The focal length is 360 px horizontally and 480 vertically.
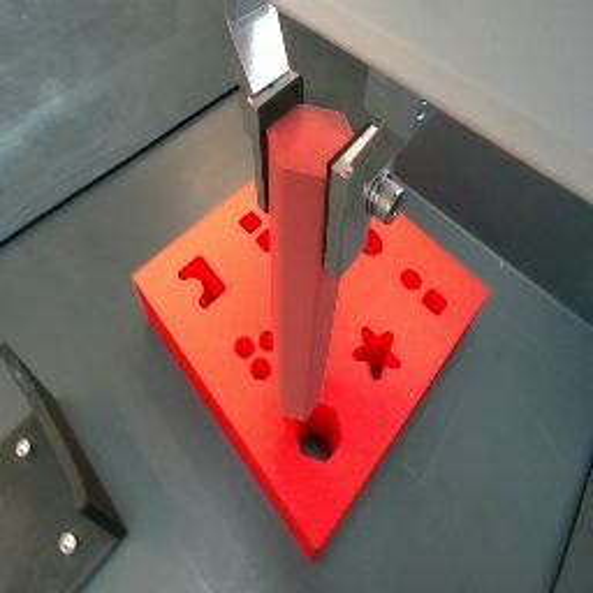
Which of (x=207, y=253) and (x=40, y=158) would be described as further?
(x=40, y=158)

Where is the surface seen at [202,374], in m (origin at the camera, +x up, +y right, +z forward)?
(-0.045, -0.067, 0.277)

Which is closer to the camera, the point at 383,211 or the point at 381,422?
the point at 383,211

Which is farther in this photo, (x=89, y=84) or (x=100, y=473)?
(x=89, y=84)

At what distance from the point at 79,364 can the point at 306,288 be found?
0.907ft

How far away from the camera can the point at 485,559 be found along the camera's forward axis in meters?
0.271

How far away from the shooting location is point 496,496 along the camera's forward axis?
29.2cm

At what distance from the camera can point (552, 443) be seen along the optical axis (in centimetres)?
31.4

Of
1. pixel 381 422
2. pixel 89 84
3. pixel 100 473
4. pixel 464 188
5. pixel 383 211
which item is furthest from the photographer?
pixel 89 84

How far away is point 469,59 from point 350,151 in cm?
4.7

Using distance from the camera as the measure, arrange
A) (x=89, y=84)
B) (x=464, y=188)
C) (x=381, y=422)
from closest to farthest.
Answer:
1. (x=381, y=422)
2. (x=464, y=188)
3. (x=89, y=84)

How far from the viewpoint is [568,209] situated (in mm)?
339

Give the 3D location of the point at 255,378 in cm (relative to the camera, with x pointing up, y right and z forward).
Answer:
(-5.0, -2.7, 29.1)

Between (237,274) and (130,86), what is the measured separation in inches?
10.90

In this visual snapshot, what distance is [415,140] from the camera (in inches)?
16.41

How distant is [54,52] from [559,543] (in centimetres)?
61.2

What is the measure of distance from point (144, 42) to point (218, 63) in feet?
0.334

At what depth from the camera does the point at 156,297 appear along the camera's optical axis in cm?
30.7

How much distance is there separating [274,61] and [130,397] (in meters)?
0.269

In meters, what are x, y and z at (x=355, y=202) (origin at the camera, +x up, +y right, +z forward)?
(0.022, 0.021, 0.115)

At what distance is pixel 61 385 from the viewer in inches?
12.61

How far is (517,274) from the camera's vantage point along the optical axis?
39.8cm

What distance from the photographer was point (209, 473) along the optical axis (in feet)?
0.959
